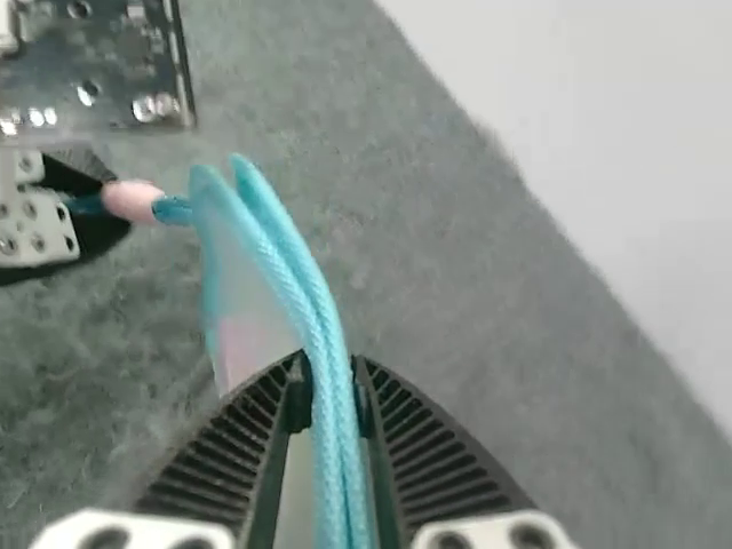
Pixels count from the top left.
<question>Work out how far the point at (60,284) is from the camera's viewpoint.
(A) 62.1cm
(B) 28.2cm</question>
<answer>(B)</answer>
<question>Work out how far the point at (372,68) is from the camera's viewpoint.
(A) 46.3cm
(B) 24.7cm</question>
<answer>(A)</answer>
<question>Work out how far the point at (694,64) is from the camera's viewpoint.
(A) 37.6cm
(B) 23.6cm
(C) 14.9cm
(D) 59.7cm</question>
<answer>(A)</answer>
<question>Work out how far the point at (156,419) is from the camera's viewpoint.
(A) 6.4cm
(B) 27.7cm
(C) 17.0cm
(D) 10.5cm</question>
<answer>(B)</answer>
